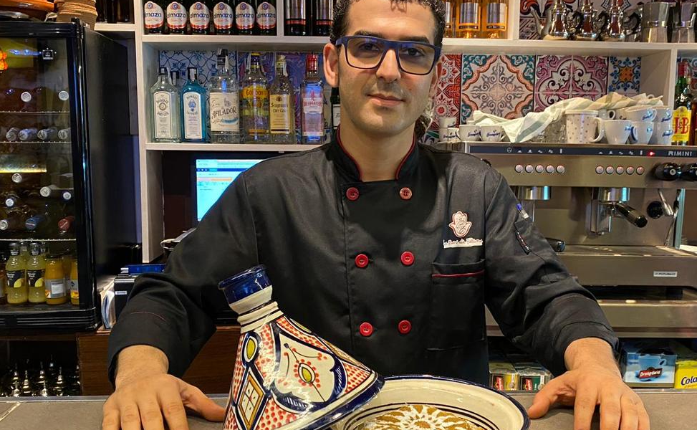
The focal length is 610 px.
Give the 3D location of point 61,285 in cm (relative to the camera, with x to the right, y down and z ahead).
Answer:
(-114, 28, 247)

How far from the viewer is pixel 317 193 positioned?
1419 mm

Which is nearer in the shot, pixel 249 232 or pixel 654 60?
pixel 249 232

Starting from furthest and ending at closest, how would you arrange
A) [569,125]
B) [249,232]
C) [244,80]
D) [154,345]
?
[244,80] > [569,125] > [249,232] > [154,345]

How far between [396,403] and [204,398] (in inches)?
12.2

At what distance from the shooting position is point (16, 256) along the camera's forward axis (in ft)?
8.20

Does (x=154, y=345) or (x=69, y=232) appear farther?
(x=69, y=232)

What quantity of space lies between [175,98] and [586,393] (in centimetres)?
214

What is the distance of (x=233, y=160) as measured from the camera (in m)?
2.64

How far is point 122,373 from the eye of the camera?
0.97 metres

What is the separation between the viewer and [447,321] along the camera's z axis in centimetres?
140

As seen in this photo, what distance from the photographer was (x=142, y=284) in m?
1.20

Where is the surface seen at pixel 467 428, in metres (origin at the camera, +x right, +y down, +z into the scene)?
(0.15, 0.26, 0.75)

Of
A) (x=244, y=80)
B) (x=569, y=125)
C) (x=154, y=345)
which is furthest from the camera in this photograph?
(x=244, y=80)

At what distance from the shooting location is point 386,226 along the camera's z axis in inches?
54.2

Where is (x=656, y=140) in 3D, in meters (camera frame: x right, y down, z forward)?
(1.14, -0.27, 2.25)

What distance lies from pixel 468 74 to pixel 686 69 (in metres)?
1.01

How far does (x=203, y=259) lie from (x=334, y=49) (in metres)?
0.55

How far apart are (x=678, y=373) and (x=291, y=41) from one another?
77.4 inches

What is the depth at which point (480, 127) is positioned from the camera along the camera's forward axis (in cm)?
235

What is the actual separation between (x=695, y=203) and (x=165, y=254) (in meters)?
2.47

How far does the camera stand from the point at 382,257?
1362 mm

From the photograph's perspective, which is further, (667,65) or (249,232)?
(667,65)
